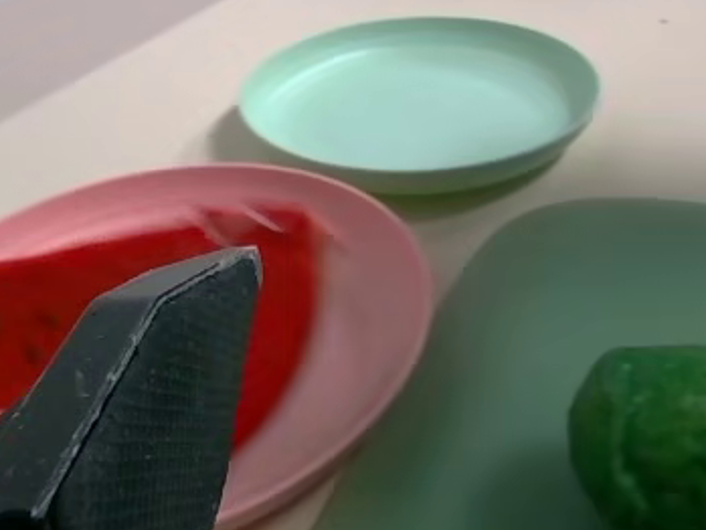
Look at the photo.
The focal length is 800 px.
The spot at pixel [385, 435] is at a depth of 250 mm.
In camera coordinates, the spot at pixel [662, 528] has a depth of 185 mm.
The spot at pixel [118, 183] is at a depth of 381 mm.
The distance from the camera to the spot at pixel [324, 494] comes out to 238 mm.
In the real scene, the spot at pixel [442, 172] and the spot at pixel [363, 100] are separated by 122 mm, point to point.
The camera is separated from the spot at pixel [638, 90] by 424 mm.
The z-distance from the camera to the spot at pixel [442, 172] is 351 mm.
